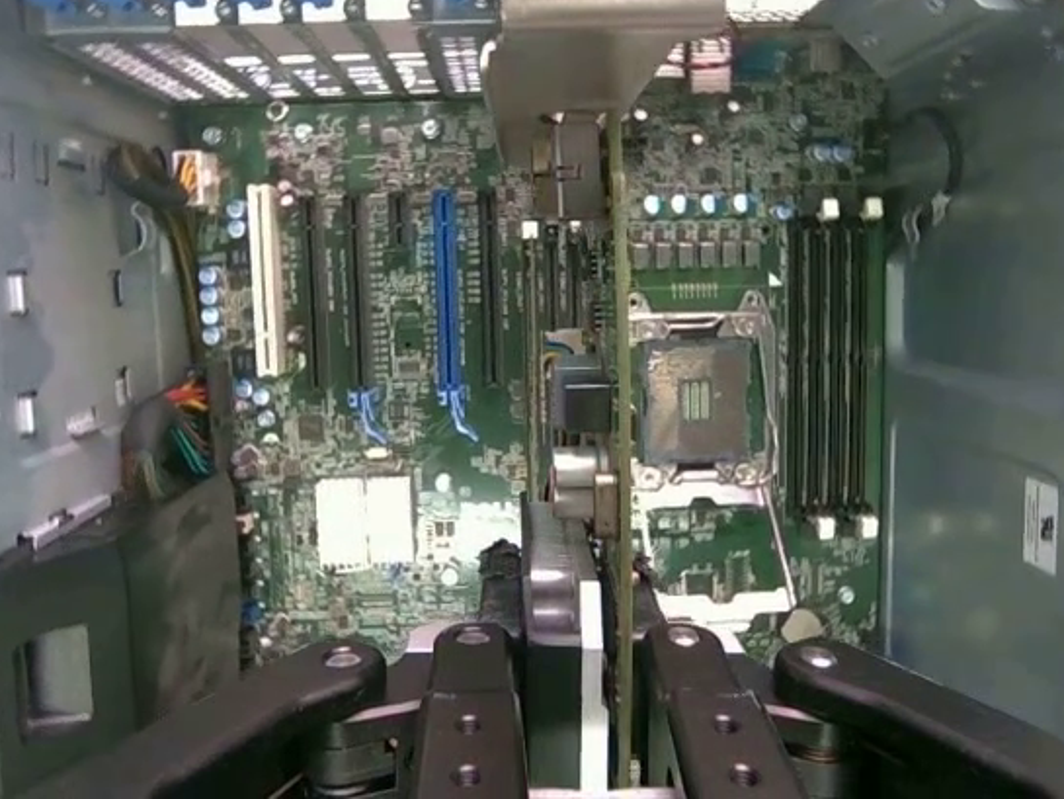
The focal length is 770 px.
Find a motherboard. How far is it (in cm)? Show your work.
Pixel: (399, 305)
Opposite edges: (226, 408), (882, 337)
Apparent size = √((882 − 226)² + (408 − 337)²) = 660 px
True size ≈ 31.1 cm
Depth = focal length × true size ÷ apparent size = 770 × 31.1 ÷ 660 = 36.3 cm
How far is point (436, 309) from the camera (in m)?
0.357
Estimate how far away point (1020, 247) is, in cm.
26.1
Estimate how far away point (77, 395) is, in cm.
26.9
